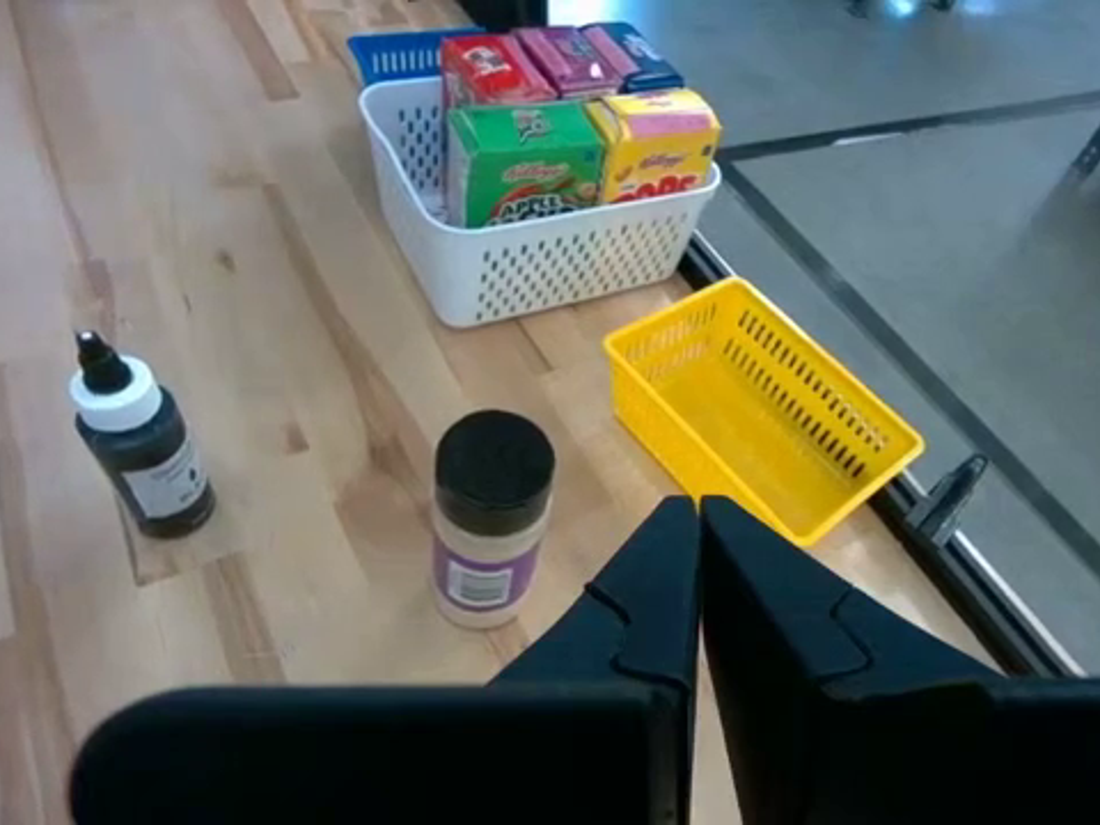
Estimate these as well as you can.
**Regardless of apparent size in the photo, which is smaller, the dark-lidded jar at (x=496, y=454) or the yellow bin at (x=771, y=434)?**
The dark-lidded jar.

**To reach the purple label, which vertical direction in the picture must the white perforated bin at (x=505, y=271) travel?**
Down.

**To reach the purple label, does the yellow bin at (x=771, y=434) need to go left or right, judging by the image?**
Left.

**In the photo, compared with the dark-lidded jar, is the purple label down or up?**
Down.

